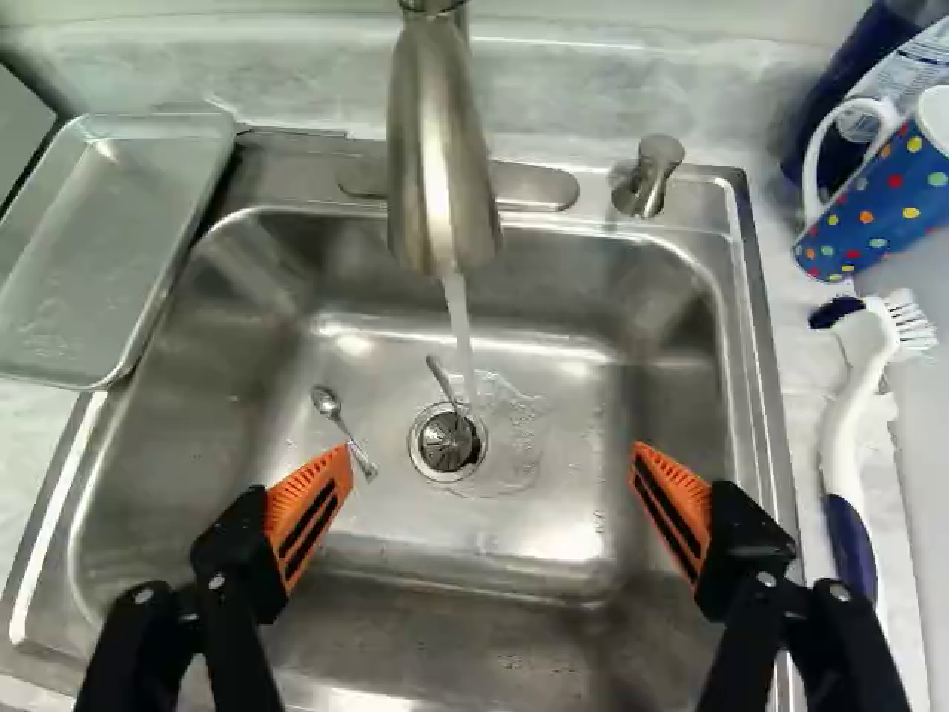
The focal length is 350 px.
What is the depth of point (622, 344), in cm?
49.9
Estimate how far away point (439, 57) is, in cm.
14.8
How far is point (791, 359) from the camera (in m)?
0.321
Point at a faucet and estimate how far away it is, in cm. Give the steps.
Location: (442, 165)
Edge pixels: (387, 138), (484, 138)
Size in pixels = 484 - 387 = 97 px
Physical size ≈ 4.1 cm
Distance from the camera = focal length × physical size / size in pixels = 350 × 4.1 / 97 = 14.8 cm
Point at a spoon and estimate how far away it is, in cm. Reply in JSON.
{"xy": [329, 405], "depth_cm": 52.3}
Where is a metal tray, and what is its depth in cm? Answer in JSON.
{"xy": [104, 245], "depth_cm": 37.1}
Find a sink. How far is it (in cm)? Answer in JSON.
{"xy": [475, 631], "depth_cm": 35.7}
